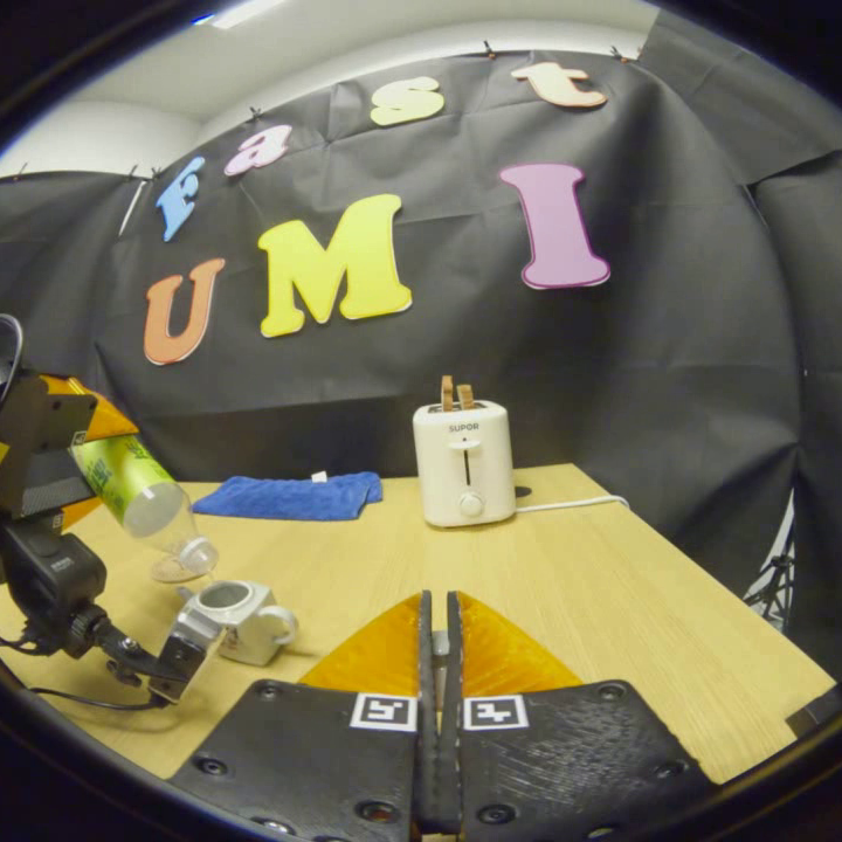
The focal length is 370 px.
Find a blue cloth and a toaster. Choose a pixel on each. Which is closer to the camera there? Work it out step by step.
Blue cloth: at (290, 494), depth ≈ 63.6 cm
Toaster: at (462, 461), depth ≈ 46.9 cm
Compare the depths: 46.9 < 63.6
Closer to the camera: toaster
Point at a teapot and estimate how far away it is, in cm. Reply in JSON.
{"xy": [241, 608], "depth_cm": 20.0}
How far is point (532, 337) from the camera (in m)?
0.648
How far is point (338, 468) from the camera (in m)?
0.773
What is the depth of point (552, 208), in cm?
55.2
